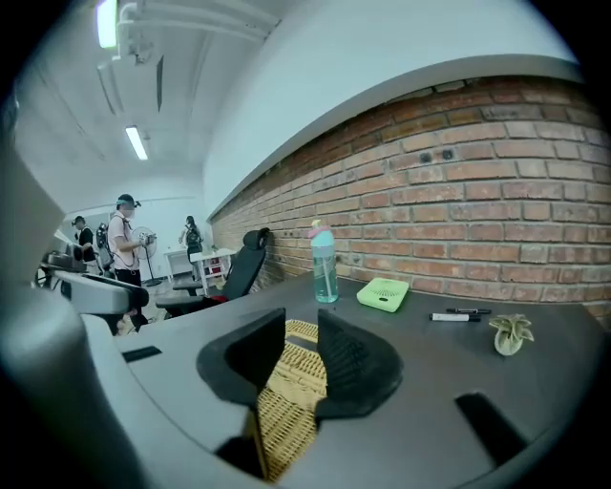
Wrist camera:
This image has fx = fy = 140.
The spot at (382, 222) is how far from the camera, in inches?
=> 19.4in
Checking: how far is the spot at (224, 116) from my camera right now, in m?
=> 1.381m
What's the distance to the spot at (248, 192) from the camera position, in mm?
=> 1319mm
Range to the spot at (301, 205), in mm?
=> 805mm
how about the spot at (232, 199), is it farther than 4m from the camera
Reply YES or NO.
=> NO
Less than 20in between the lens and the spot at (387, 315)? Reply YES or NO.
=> YES
